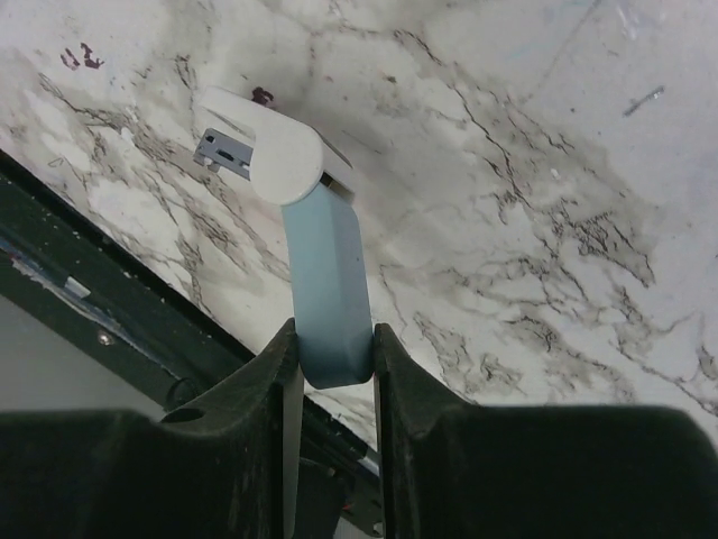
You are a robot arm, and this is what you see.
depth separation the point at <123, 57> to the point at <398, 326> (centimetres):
5
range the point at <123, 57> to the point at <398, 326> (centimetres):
17
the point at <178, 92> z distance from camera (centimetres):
18
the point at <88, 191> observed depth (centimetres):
23
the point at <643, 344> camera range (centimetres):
19
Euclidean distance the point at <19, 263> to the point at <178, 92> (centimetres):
20
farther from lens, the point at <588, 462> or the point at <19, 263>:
point at <19, 263>
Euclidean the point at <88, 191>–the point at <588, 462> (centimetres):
27
